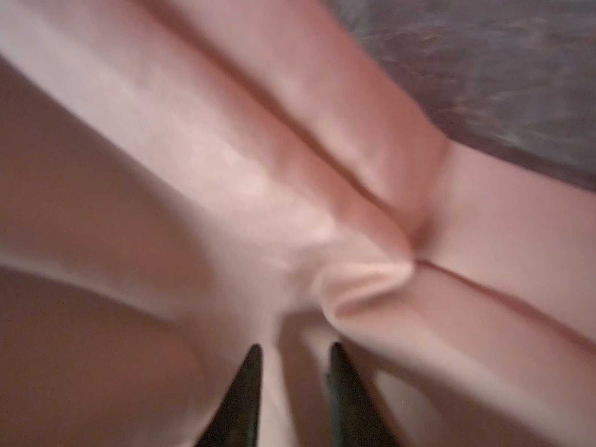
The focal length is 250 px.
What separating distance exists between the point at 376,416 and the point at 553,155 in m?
0.106

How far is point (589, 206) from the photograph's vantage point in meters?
0.085

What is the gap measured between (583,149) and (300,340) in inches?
4.81

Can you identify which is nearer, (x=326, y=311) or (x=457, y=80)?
(x=326, y=311)

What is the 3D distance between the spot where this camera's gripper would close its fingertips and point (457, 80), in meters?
0.142

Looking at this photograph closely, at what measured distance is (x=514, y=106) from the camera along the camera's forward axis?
10.7 cm

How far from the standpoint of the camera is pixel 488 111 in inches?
4.37

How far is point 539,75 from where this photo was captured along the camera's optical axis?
10.6 cm

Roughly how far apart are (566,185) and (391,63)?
0.330 ft

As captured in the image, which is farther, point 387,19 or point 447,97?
point 387,19

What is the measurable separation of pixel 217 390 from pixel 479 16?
0.213 meters

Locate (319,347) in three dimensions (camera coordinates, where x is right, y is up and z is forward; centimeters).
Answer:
(0.8, -4.4, 9.7)

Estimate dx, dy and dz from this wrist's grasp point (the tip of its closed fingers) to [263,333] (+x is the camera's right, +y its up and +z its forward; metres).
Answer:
(-0.011, 0.004, 0.012)

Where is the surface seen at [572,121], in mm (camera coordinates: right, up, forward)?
(103, 36, 96)

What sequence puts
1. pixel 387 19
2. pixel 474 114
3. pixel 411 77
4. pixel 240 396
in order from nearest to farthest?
pixel 240 396
pixel 474 114
pixel 411 77
pixel 387 19

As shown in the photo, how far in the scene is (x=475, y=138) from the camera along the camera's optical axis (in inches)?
4.32

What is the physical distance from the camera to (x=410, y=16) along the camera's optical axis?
5.88 inches

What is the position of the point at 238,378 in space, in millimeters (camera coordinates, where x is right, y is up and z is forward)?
(-18, -43, 75)

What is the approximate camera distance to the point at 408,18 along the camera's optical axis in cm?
15.0

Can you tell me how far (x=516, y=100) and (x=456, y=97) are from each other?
22 mm

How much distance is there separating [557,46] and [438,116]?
4.9 cm

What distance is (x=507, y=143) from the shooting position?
103 millimetres

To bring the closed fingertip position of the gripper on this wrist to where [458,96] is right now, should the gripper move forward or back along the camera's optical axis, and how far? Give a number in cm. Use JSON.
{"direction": "forward", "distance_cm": 2.4}

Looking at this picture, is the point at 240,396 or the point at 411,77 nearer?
the point at 240,396

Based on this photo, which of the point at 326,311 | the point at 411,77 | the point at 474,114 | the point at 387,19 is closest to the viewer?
the point at 326,311

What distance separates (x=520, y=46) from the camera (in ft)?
0.373
